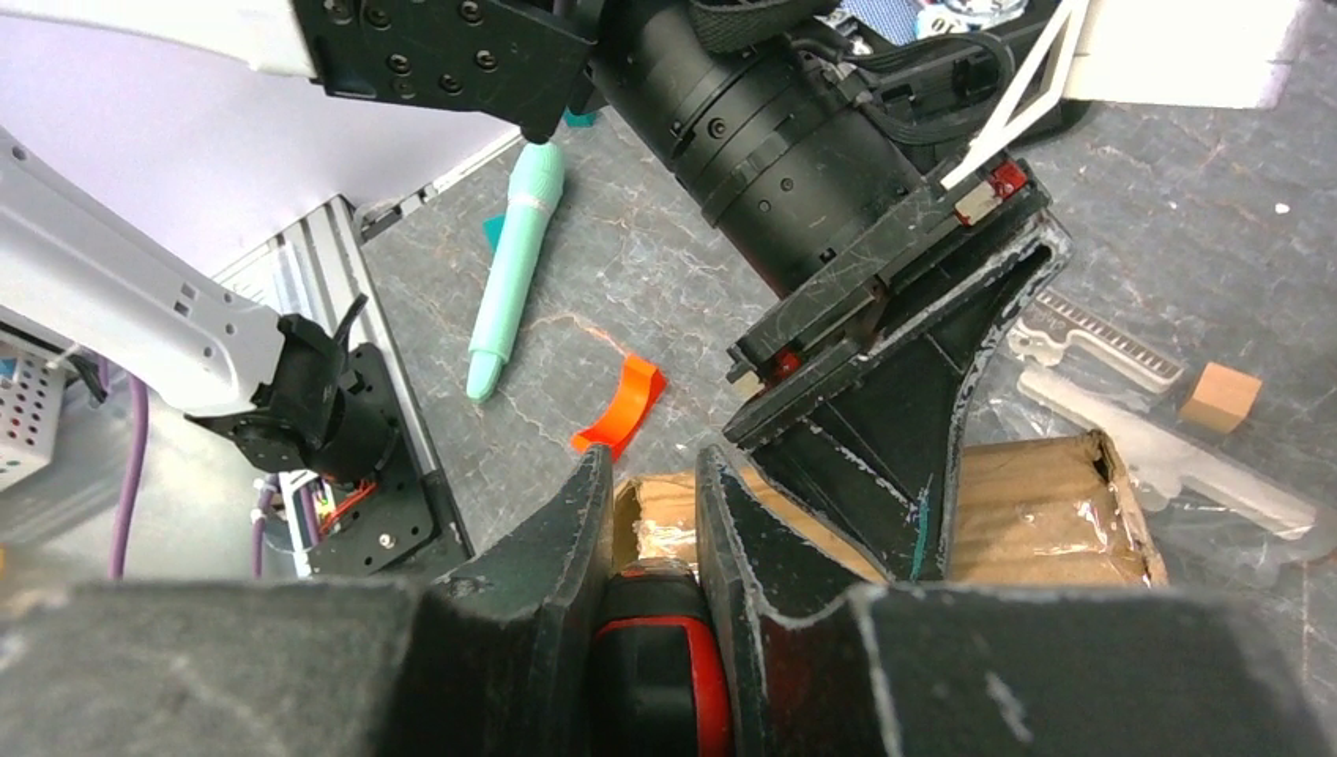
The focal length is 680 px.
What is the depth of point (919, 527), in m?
0.201
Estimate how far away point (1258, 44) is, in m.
0.146
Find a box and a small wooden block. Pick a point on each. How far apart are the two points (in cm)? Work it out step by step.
Box: at (1050, 524), depth ≈ 21.4 cm
Small wooden block: at (1222, 395), depth ≈ 35.6 cm
Offset in the image plane ≈ 17.6 cm
Depth offset = 35.6 - 21.4 = 14.2 cm
Total distance = √(offset in the image plane² + depth offset²) = √(17.6² + 14.2²) = 22.6 cm
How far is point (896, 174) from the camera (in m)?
0.198
